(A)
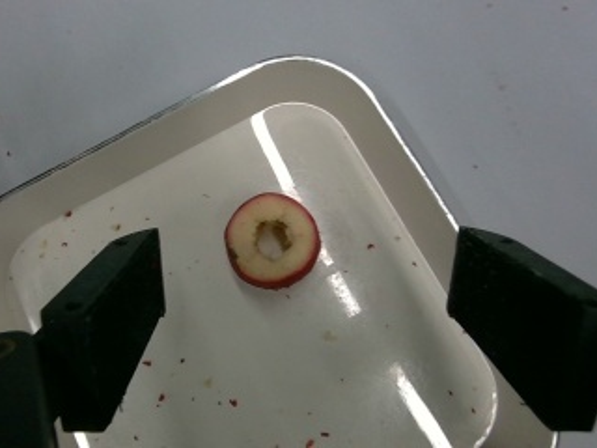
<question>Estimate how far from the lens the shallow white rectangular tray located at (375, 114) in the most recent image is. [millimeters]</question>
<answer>approximately 134mm</answer>
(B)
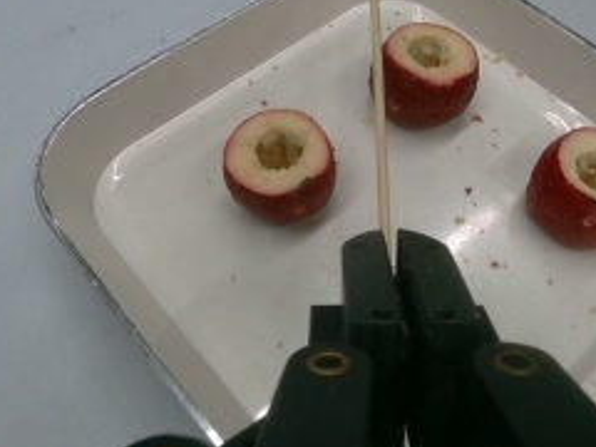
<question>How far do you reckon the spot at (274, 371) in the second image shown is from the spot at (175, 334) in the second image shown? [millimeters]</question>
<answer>approximately 26mm</answer>
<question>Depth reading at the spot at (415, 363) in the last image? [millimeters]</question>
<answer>approximately 77mm</answer>
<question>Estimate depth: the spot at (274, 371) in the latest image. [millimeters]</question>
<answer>approximately 130mm</answer>
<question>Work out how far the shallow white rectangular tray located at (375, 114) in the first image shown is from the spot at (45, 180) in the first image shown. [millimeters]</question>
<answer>approximately 109mm</answer>
